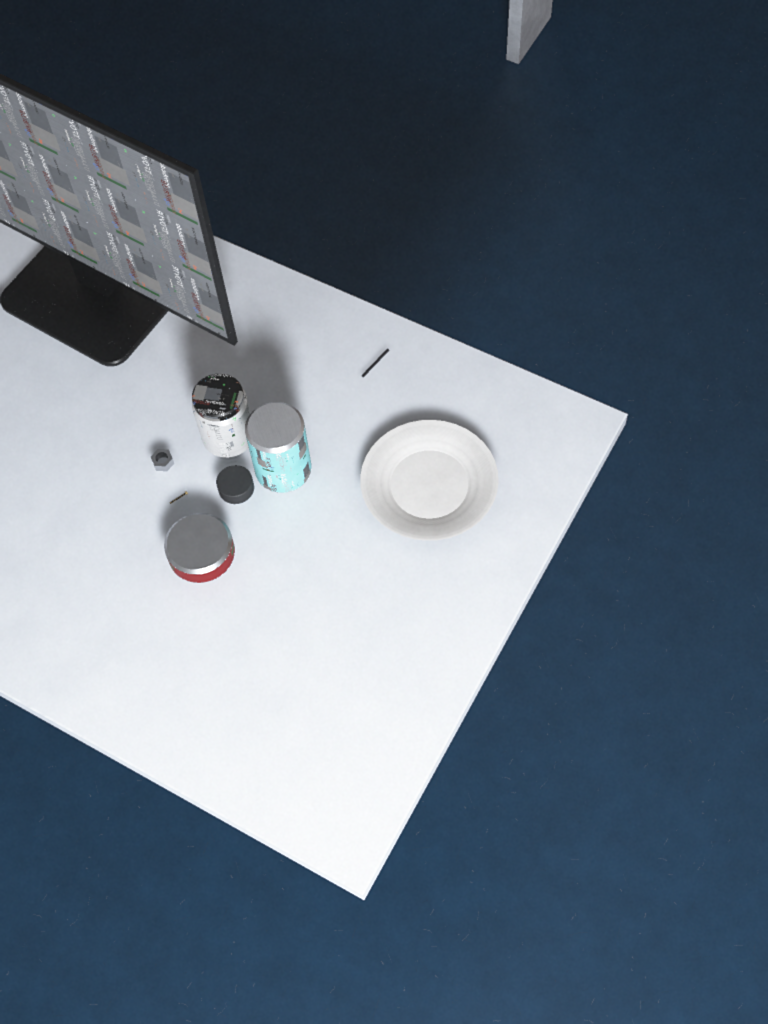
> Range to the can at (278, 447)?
1.64 meters
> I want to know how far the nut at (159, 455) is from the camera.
1.76 meters
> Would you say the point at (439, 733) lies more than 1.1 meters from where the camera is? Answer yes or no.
yes
